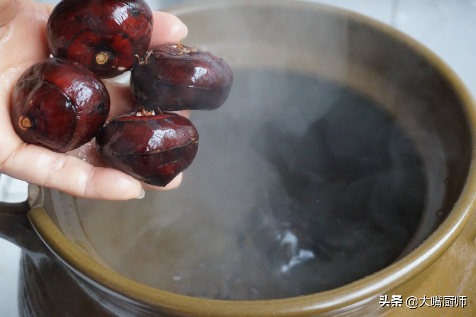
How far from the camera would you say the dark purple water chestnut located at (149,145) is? Approx. 21.4 centimeters
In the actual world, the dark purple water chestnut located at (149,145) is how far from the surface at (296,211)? Approx. 9.2 centimeters
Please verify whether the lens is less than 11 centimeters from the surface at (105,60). No
